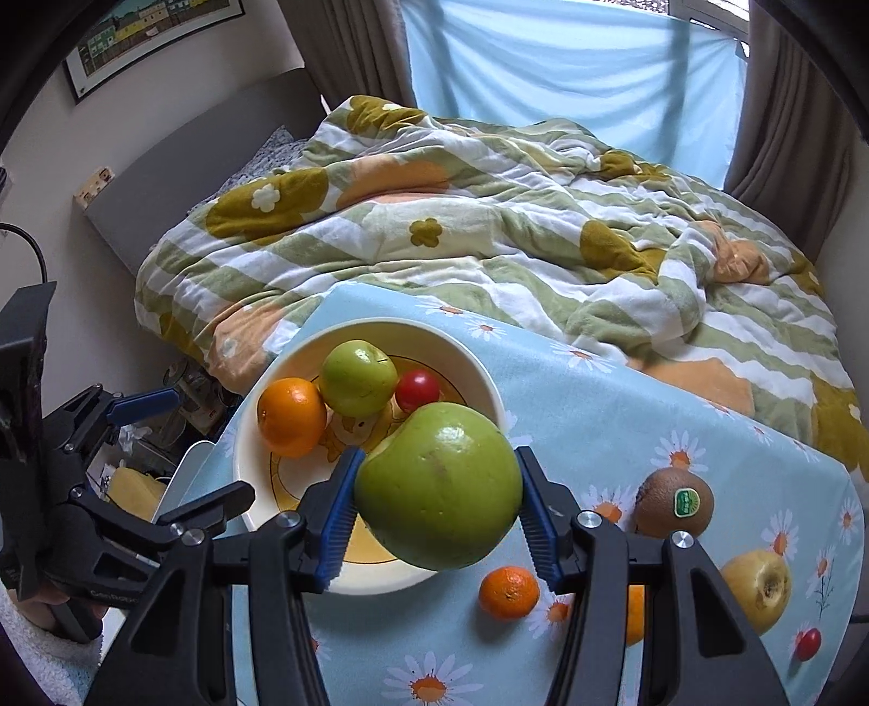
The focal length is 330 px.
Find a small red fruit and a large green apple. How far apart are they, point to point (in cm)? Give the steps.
Small red fruit: pixel (417, 388), depth ≈ 22.8 cm
Large green apple: pixel (439, 489), depth ≈ 8.2 cm
Offset across the image ≈ 2.2 cm
Depth offset = 22.8 − 8.2 = 14.6 cm
Distance = √(offset across the image² + depth offset²) = √(2.2² + 14.6²) = 14.8 cm
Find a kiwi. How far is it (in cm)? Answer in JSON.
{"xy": [674, 498], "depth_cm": 15.5}
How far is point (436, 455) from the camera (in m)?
0.086
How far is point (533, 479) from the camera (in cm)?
9.3
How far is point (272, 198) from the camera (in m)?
0.670
